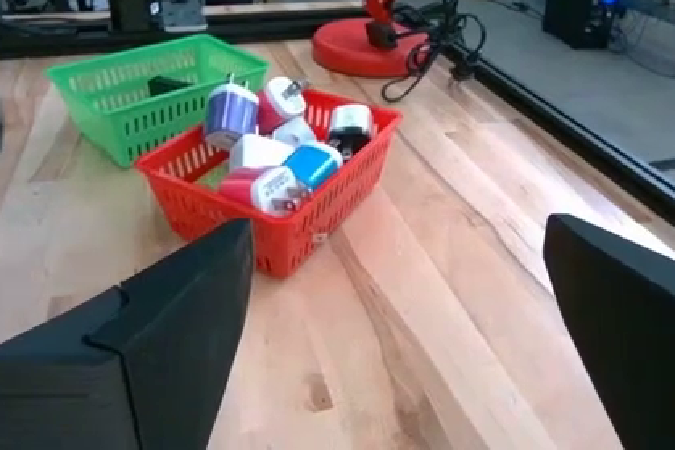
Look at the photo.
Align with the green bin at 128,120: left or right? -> left
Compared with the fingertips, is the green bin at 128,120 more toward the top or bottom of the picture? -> top
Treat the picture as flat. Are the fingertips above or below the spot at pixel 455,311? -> above
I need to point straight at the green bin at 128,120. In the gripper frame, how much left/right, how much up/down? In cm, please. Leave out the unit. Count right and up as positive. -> -18.4, -5.2
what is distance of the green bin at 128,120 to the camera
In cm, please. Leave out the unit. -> 38.1
